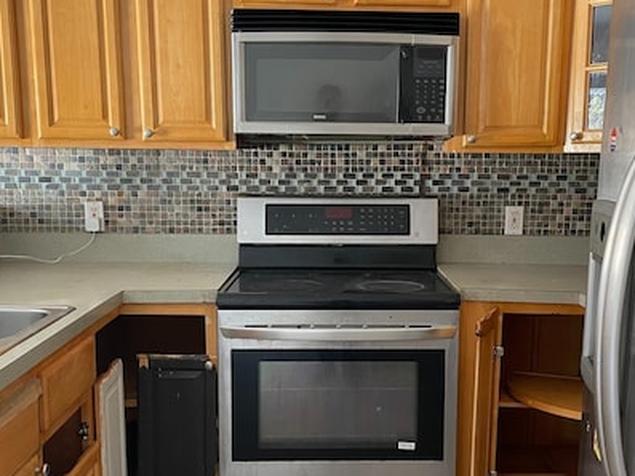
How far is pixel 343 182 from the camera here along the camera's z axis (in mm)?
2853

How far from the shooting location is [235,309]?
7.48 feet

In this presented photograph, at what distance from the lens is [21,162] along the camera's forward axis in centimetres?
285

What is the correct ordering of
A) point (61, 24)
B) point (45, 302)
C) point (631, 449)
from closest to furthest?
point (631, 449)
point (45, 302)
point (61, 24)

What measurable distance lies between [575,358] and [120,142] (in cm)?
178

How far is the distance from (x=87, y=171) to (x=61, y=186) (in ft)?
0.35

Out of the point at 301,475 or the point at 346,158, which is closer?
the point at 301,475

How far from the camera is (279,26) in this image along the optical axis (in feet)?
7.96

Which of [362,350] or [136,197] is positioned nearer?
[362,350]

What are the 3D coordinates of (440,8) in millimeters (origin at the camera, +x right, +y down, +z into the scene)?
(399, -738, 2522)

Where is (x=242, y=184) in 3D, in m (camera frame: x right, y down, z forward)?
(-0.27, -0.19, 2.85)

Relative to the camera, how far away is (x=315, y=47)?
243 centimetres

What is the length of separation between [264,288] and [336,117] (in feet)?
1.91

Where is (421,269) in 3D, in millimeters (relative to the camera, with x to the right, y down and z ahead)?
(378, 114, 2775)

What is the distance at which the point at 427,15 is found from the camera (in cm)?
244

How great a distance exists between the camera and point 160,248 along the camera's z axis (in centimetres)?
287

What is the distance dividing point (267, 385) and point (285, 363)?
0.09m

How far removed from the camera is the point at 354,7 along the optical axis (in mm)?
2523

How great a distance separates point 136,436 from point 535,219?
5.30ft

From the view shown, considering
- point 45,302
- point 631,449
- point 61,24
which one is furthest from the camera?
point 61,24

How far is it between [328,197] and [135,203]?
0.72 meters

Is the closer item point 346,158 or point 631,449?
point 631,449

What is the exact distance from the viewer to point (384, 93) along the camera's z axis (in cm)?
244
